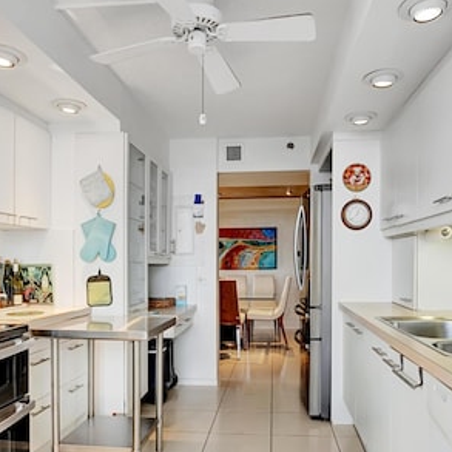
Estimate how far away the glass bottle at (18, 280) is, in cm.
303.9
